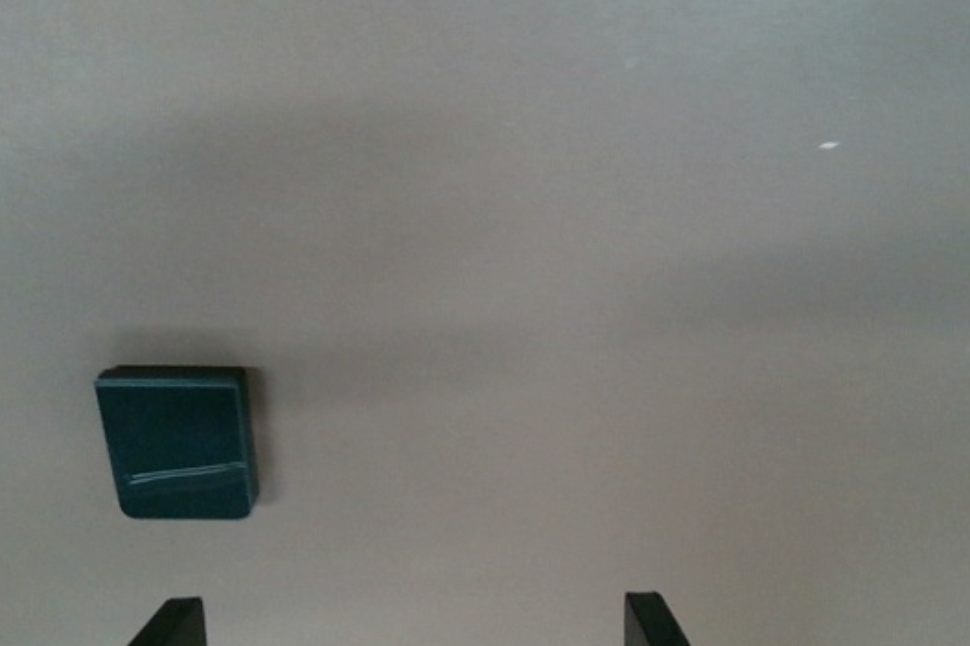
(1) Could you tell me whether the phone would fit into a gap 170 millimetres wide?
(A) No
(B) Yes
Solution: B
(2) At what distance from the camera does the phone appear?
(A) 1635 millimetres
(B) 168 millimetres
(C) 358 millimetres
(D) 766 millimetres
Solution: C
